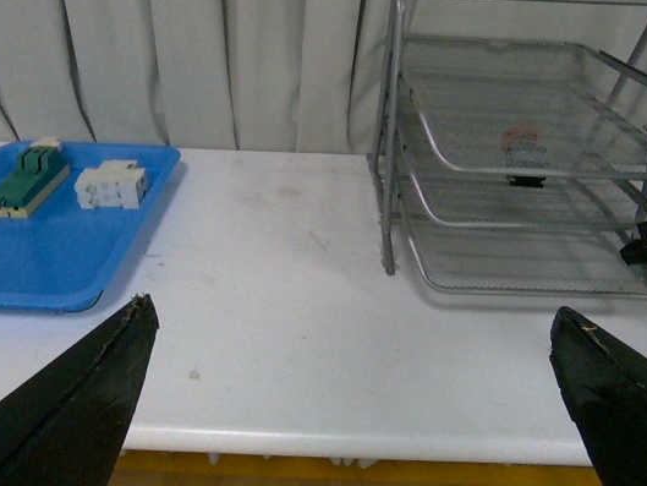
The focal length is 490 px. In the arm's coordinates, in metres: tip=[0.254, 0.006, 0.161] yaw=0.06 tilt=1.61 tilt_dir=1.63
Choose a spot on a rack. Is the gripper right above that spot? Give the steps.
Rack: at (394, 143)
Going straight down, the gripper lands: below the image
Offset right in the image ≈ 0.097 m
Offset up in the image ≈ 0.411 m
Image right, in the arm's axes = (cos(yaw), sin(yaw)) = (cos(0.06), sin(0.06)) = (0.998, 0.060)
Image up, in the arm's axes = (-sin(yaw), cos(yaw)) = (-0.060, 0.998)
Move = offset right × image right + offset up × image up = 0.097 × (0.998, 0.060) + 0.411 × (-0.060, 0.998) = (0.072, 0.416) m
New position = tip + move = (0.254, 0.006) + (0.072, 0.416) = (0.326, 0.422) m
Distance to move = √(0.072² + 0.416²) = 0.422 m
Lined up (within 0.02 m)? 0.422 ≥ 0.02, so no
